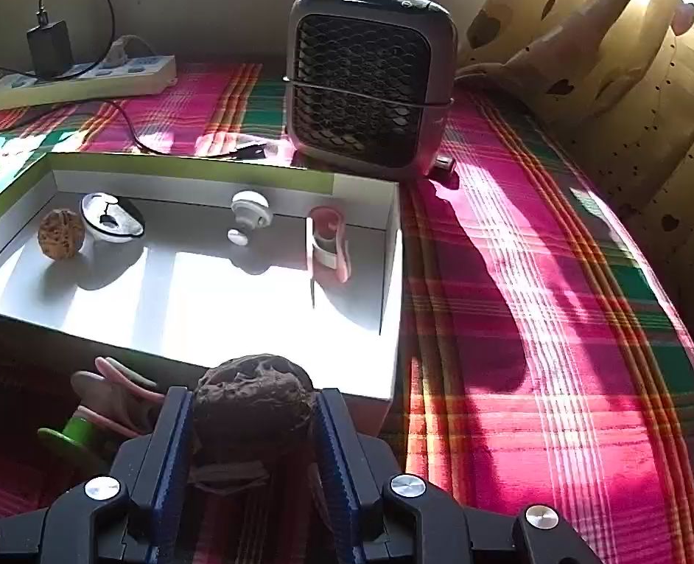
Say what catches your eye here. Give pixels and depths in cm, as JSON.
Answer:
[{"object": "brown walnut", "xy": [253, 401], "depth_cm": 10.1}]

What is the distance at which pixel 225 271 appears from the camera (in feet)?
0.777

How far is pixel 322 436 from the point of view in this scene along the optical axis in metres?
0.102

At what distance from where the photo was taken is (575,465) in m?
0.179

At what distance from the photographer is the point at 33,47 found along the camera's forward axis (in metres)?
0.384

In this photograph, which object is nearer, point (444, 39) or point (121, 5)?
point (444, 39)

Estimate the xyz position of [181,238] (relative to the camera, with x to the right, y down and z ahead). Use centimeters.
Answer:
(-9.6, -2.6, 25.3)

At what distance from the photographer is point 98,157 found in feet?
0.844

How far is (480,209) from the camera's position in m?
0.320

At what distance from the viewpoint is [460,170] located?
36.0 centimetres

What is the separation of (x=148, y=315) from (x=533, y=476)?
0.646 ft

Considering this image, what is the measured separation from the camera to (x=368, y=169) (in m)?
0.315

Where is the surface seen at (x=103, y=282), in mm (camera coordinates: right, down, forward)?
(-130, 0, 220)

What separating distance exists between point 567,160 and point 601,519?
362mm

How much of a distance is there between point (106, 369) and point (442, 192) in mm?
265

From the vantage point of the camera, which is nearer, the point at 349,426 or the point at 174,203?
the point at 349,426

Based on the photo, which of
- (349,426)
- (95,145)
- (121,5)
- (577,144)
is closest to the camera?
(349,426)

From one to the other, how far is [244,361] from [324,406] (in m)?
0.023
